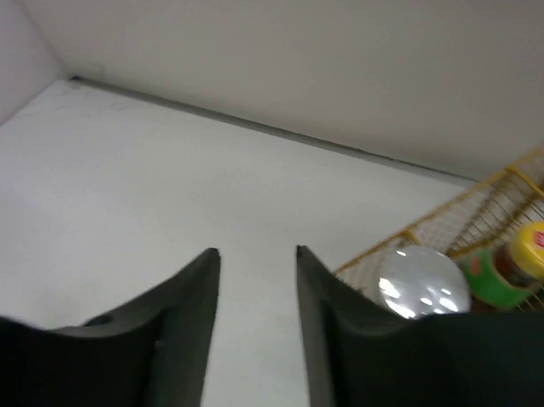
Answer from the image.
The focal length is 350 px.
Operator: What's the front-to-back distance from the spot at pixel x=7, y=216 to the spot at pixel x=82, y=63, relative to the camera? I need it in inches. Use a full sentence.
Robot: The spot at pixel x=82, y=63 sits deeper in the scene than the spot at pixel x=7, y=216, by 6.9in.
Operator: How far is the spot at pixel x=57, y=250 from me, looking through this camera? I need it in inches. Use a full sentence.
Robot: In this image, the depth of the spot at pixel x=57, y=250 is roughly 18.8in.
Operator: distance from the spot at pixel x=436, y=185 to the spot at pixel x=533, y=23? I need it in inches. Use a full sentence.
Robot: From the spot at pixel x=436, y=185 to the spot at pixel x=533, y=23 it is 8.6in.
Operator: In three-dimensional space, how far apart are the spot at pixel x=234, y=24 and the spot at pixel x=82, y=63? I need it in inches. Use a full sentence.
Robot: From the spot at pixel x=234, y=24 to the spot at pixel x=82, y=63 it is 15.5in.
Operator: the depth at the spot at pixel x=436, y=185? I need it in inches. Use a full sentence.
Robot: Seen from the camera, the spot at pixel x=436, y=185 lies at a depth of 19.7in.
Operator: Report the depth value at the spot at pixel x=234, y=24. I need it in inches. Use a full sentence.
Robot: Relative to the camera, the spot at pixel x=234, y=24 sits at a depth of 18.9in.
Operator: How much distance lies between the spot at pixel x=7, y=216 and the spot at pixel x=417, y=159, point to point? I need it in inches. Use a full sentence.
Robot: Between the spot at pixel x=7, y=216 and the spot at pixel x=417, y=159, the distance is 24.7in.
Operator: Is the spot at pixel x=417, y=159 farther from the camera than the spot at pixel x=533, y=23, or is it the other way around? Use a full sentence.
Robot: Seen from the camera, of the spot at pixel x=417, y=159 and the spot at pixel x=533, y=23 the further one is the spot at pixel x=417, y=159.
